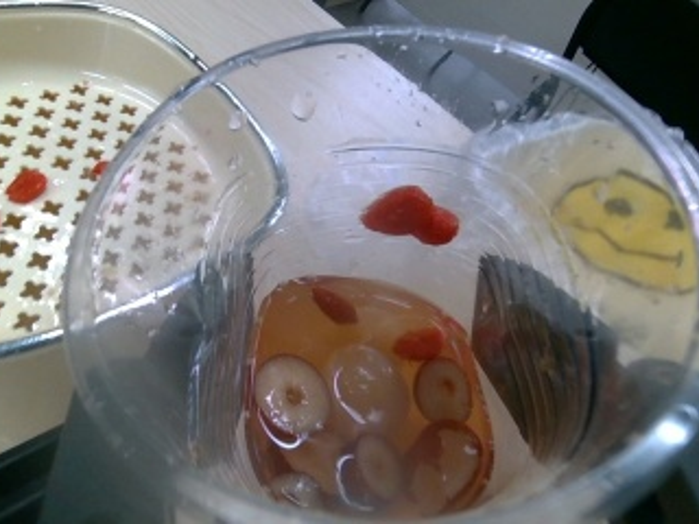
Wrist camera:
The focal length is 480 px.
Between the spot at pixel (171,55) and the spot at pixel (66,241), the more distant from the lens is the spot at pixel (171,55).
The distance between the lens and the spot at pixel (134,49) is 0.203m.
The spot at pixel (662,51) has a depth from the camera of 0.810m.
